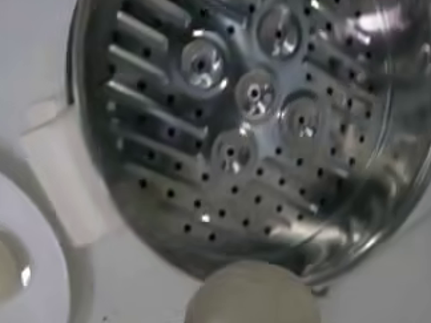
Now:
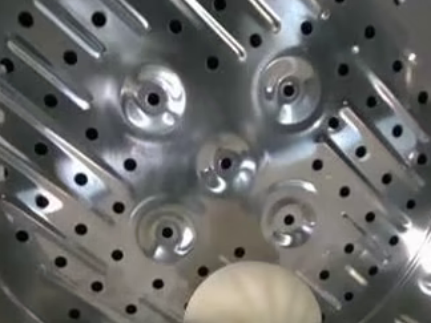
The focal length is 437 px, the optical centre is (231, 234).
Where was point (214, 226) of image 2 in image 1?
[258, 138]
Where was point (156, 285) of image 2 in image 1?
[233, 191]
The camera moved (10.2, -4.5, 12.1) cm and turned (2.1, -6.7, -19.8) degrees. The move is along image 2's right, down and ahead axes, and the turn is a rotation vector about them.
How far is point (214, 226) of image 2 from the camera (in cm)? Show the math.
Same point in image 1: (258, 138)
Lens distortion: small
Without the rotation = (258, 138) rotated by (-2.1, 6.7, 19.8) degrees = (337, 177)
Parallax in x = 337 − 214 = 123 px
Pixels from centre = 337 − 231 = 106 px
Depth = (focal length × move right − pixels from centre × move ahead) / parallax = (437 × 10.2 − 106 × 12.1) / 123 = (4457.4 − 1282.6) / 123 = 3174.8 / 123 = 25.8 cm
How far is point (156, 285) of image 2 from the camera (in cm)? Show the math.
Same point in image 1: (233, 191)
Lens distortion: small
Without the rotation = (233, 191) rotated by (-2.1, 6.7, 19.8) degrees = (295, 219)
Parallax in x = 295 − 156 = 139 px
Pixels from centre = 295 − 231 = 64 px
Depth = (focal length × move right − pixels from centre × move ahead) / parallax = (437 × 10.2 − 64 × 12.1) / 139 = (4457.4 − 774.4) / 139 = 3683 / 139 = 26.5 cm
